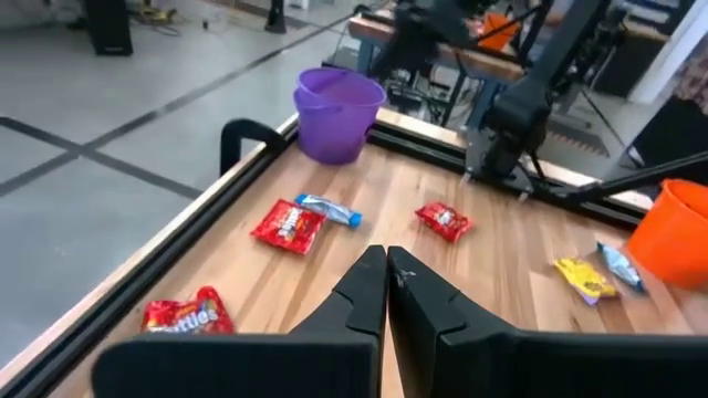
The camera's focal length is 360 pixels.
Exchanging the yellow candy pack with the red candy packet seen at 291,224, does the red candy packet seen at 291,224 travel toward the image's right or left side?
Answer: right
To slide the yellow candy pack toward the centre of the photo, which side of it should you push on, right or left?
Answer: right
